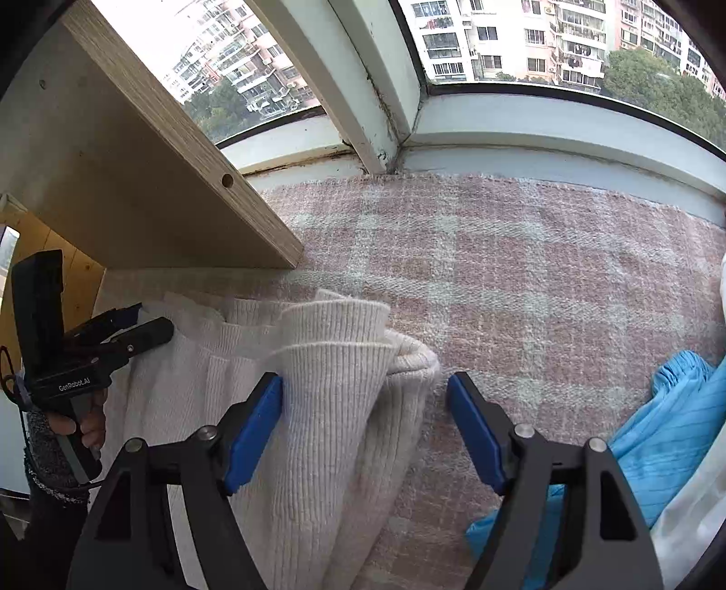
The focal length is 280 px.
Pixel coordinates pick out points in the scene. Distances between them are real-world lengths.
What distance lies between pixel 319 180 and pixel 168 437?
8.65 inches

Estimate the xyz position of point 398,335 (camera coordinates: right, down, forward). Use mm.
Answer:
(15, 15, 125)

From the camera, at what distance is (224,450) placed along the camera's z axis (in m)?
0.07

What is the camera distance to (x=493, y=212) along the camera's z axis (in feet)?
0.44

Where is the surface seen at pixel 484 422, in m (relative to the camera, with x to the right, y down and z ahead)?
(0.039, 0.039, 0.079)

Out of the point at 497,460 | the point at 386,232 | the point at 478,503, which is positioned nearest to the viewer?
the point at 497,460

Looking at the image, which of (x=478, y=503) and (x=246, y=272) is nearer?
(x=478, y=503)

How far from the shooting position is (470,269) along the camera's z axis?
12.8cm

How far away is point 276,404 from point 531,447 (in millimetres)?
95

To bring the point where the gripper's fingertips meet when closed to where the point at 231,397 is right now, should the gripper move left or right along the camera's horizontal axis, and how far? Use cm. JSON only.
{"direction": "left", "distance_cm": 8.1}

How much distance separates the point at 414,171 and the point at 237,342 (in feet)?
0.50

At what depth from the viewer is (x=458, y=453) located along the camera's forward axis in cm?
10.3

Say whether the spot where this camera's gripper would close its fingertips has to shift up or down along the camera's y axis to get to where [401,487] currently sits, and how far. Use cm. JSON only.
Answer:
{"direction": "down", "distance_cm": 4.8}

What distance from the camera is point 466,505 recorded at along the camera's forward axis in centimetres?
9.4

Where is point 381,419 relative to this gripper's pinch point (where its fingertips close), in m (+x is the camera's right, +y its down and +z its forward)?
(0.007, 0.014, -0.014)

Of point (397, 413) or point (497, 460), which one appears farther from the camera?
point (397, 413)

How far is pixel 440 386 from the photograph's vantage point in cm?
11.6

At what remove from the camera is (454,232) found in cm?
13.7

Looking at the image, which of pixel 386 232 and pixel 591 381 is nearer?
pixel 591 381

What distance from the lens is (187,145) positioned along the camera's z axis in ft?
0.27

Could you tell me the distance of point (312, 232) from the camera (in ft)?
0.55

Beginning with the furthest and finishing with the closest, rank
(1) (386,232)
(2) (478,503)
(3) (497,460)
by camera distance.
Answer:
(1) (386,232), (2) (478,503), (3) (497,460)

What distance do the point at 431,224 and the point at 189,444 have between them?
0.483 feet

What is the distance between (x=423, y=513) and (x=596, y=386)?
0.325 ft

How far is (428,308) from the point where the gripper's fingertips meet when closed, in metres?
0.04

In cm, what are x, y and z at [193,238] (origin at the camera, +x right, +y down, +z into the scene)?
(-10.8, -4.1, 14.9)

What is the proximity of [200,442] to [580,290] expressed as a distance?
0.17 m
